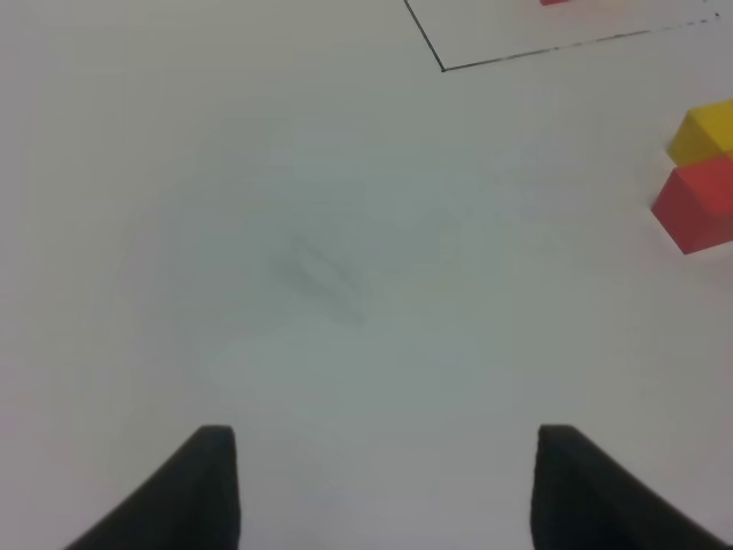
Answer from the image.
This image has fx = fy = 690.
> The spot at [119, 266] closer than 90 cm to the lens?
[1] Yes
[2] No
1
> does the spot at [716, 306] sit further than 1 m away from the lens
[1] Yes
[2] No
2
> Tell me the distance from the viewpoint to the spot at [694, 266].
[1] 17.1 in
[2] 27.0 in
1
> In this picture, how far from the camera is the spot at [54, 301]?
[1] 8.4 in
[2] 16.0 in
2
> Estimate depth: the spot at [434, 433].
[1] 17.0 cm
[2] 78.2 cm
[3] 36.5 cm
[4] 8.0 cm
3
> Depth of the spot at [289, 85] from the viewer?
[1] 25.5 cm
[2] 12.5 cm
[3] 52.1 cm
3
